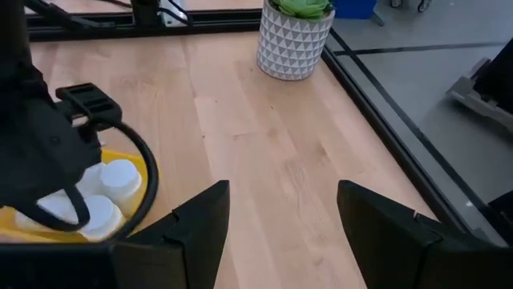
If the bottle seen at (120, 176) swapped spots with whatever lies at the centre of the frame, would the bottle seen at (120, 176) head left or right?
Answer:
right
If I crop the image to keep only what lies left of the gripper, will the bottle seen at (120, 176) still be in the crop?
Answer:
yes
